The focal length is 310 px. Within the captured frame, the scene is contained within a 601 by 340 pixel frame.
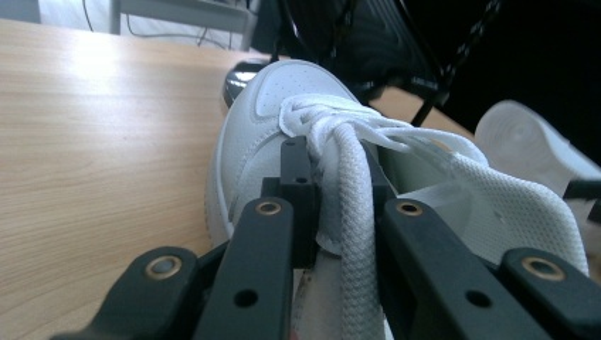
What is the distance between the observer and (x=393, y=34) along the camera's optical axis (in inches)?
15.95

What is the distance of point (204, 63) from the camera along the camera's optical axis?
1.463 ft

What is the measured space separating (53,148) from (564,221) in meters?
0.297

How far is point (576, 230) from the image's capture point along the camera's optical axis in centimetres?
7.6

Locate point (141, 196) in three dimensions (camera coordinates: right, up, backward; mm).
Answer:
(-118, -19, -226)

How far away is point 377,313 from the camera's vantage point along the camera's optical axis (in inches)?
2.98

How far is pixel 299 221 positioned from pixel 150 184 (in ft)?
0.623

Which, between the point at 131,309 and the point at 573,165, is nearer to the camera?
the point at 131,309

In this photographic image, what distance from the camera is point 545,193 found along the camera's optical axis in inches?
3.14

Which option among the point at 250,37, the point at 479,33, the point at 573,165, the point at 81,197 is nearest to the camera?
the point at 81,197

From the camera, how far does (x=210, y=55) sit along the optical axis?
476 millimetres

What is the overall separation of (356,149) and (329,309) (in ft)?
0.153

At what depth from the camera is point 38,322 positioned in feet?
0.484

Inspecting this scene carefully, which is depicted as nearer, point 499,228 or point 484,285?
point 484,285

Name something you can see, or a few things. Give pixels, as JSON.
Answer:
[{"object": "shoe", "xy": [284, 133]}]

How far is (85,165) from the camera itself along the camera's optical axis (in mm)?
229

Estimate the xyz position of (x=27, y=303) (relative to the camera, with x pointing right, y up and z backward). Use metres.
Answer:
(-0.135, -0.066, -0.152)

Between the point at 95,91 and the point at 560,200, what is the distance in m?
0.361
